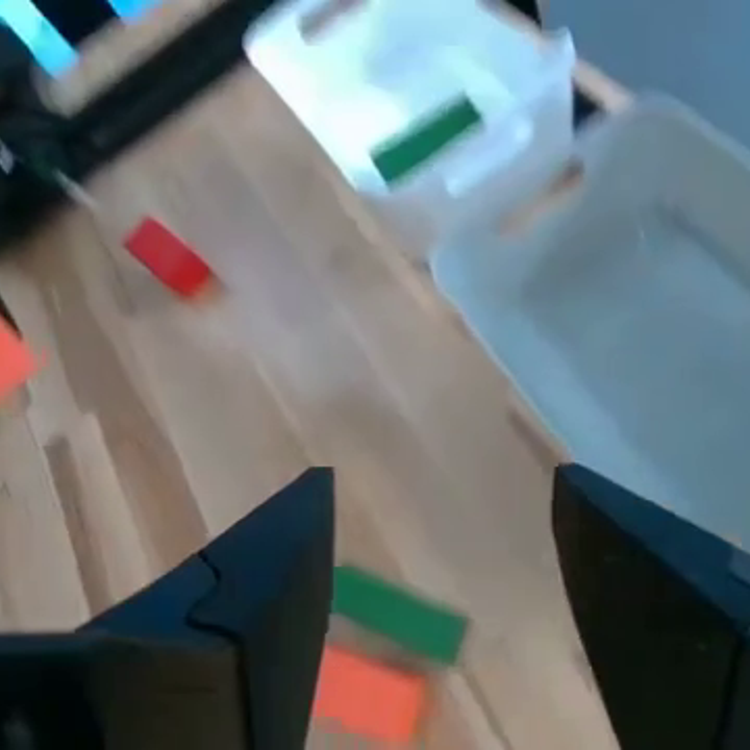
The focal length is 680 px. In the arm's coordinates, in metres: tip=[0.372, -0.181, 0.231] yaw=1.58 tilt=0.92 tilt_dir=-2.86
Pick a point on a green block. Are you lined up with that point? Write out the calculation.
Green block: at (396, 613)
Going straight down, the gripper lands at: (588, 663)
Error right in the image ≈ -0.090 m
Error up in the image ≈ 0.027 m
Image right, in the arm's axes = (cos(yaw), sin(yaw)) = (cos(1.58), sin(1.58)) = (-0.009, 1.000)
Image up, in the arm's axes = (-sin(yaw), cos(yaw)) = (-1.000, -0.009)
Move = error right × image right + error up × image up = -0.090 × (-0.009, 1.000) + 0.027 × (-1.000, -0.009) = (-0.026, -0.090) m
Target = tip + move = (0.372, -0.181) + (-0.026, -0.090) = (0.346, -0.271) m
Length of the move = √((-0.026)² + (-0.090)²) = 0.094 m
Lined up (within 0.02 m)? 0.094 ≥ 0.02, so no
